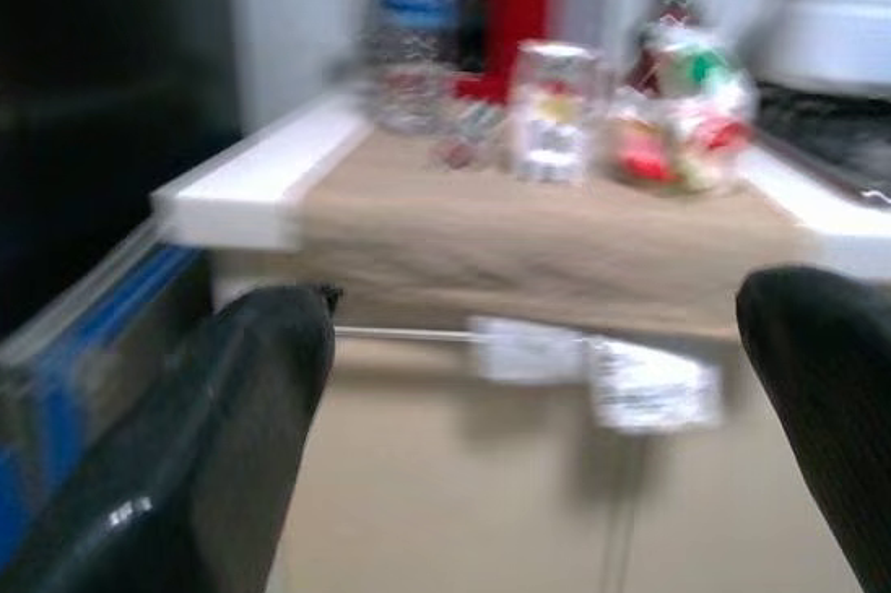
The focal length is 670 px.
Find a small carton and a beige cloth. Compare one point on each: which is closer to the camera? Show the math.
Small carton: at (550, 111), depth ~ 48.5 cm
Beige cloth: at (527, 241), depth ~ 43.7 cm
Comparison: 43.7 < 48.5
Closer: beige cloth
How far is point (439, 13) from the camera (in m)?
0.600
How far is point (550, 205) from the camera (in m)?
0.450
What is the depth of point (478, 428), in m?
0.514
